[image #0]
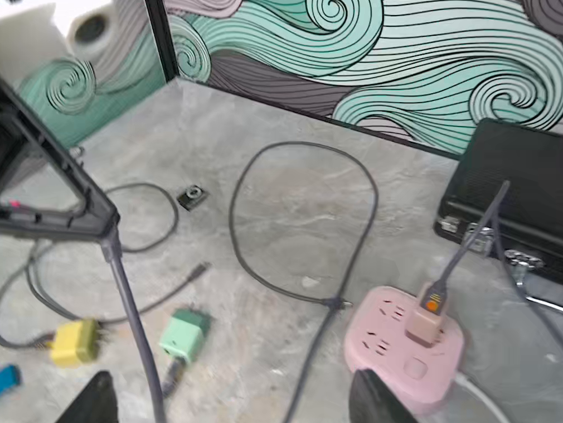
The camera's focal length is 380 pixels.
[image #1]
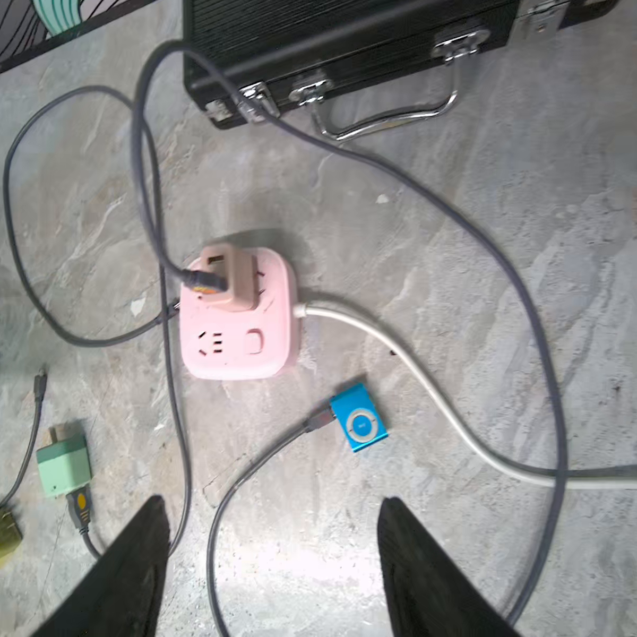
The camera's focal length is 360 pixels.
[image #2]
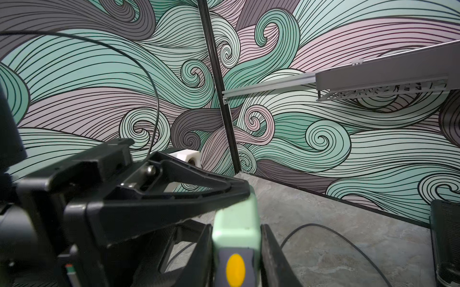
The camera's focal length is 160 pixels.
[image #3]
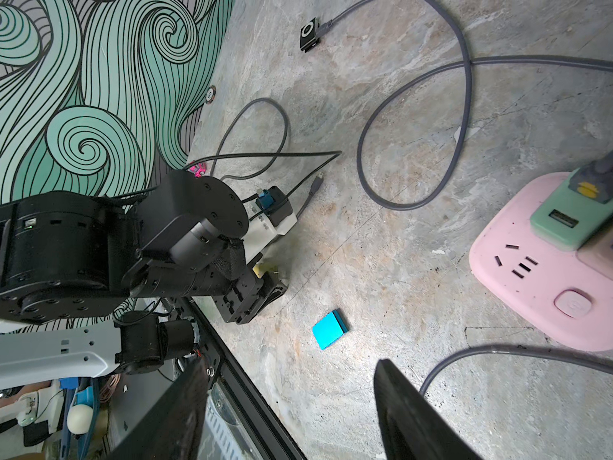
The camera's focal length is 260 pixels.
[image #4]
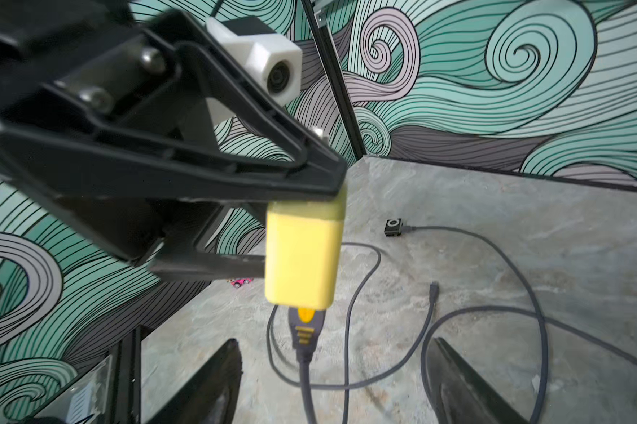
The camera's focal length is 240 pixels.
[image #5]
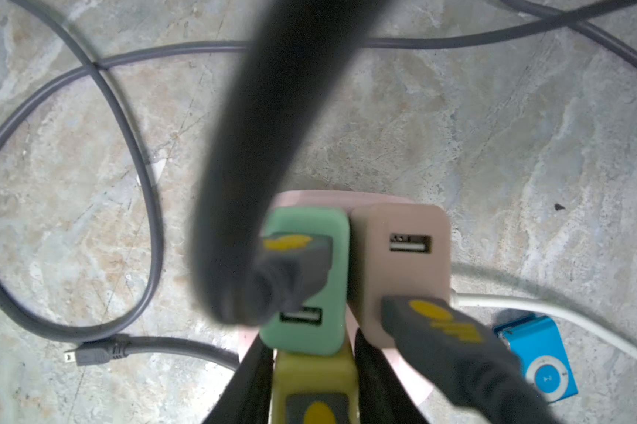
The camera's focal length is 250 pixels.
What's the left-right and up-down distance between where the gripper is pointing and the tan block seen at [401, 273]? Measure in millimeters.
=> 26 mm right / 36 mm up.
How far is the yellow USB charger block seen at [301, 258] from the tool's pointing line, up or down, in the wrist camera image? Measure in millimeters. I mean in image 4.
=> 36 mm up.
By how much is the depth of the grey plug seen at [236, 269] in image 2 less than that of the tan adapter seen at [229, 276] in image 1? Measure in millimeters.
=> 174 mm.
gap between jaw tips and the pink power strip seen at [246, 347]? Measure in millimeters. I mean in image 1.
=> 189 mm.
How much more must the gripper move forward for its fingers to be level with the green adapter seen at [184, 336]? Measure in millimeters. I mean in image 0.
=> 235 mm.
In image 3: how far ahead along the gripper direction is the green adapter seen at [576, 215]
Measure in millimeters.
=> 74 mm.
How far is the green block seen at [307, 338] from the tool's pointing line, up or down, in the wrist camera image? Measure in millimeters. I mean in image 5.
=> 22 mm up.
